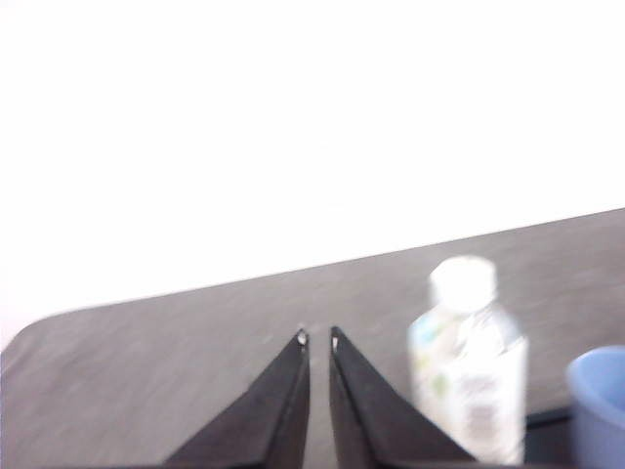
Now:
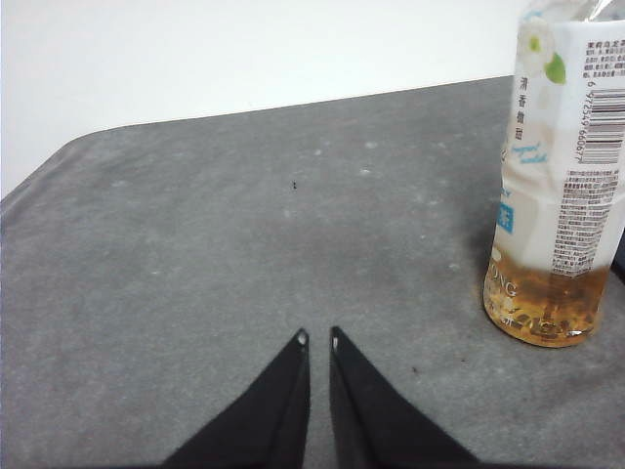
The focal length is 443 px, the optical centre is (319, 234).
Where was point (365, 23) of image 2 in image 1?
[302, 213]
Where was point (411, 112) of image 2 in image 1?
[348, 288]
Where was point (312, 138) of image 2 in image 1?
[261, 321]
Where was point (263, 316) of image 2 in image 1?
out of view
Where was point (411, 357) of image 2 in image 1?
out of view
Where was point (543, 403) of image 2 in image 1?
out of view
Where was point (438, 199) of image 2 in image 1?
hidden
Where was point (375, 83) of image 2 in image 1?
[314, 257]
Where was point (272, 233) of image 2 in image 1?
hidden
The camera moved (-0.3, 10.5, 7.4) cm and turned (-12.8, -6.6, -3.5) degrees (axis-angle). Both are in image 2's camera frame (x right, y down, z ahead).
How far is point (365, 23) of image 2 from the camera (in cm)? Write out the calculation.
Same point in image 1: (302, 213)
Lens distortion: small
Without the rotation = (302, 213) rotated by (12.8, 6.6, 3.5) degrees = (358, 111)
Parallax in y = 111 - 23 = 88 px
Pixels from centre = 111 - 234 = -123 px
Depth = (focal length × move down - pixels from centre × move ahead) / parallax = (443 × 10.5 - (-123) × 7.4) / 88 = (4651.5 - (-910.2)) / 88 = 5561.7 / 88 = 63.2 cm
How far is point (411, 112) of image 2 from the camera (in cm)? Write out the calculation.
Same point in image 1: (348, 288)
Lens distortion: small
Without the rotation = (348, 288) rotated by (12.8, 6.6, 3.5) degrees = (400, 192)
Parallax in y = 192 - 112 = 80 px
Pixels from centre = 192 - 234 = -42 px
Depth = (focal length × move down - pixels from centre × move ahead) / parallax = (443 × 10.5 - (-42) × 7.4) / 80 = (4651.5 - (-310.8)) / 80 = 4962.3 / 80 = 62.0 cm
